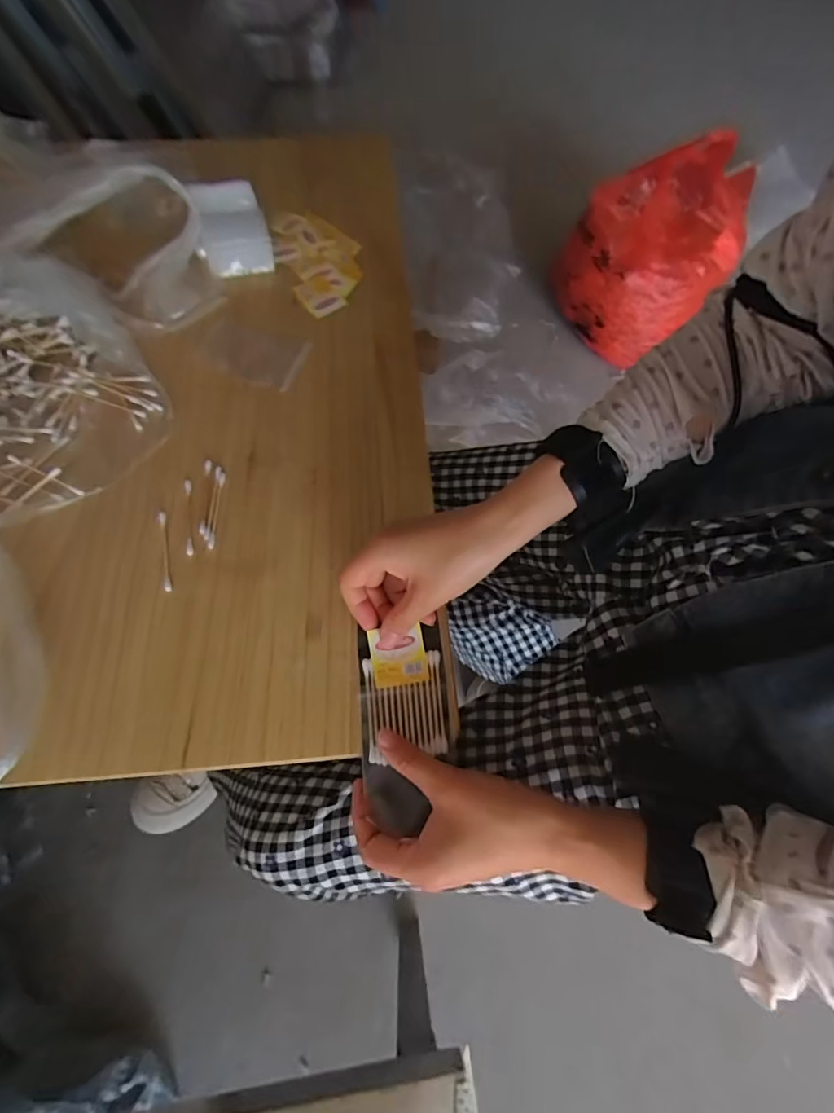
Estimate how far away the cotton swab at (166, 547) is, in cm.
38.3
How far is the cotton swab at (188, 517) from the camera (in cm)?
39.7
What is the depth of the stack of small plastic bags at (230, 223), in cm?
51.9
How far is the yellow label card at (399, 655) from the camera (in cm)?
35.2
